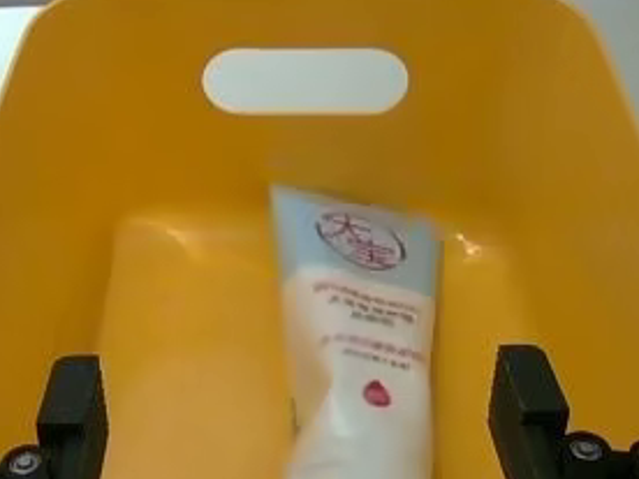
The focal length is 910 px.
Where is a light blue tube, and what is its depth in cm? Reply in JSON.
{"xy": [357, 371], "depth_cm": 32.4}
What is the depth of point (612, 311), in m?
0.301
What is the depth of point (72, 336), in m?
0.350
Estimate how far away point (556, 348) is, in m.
0.348
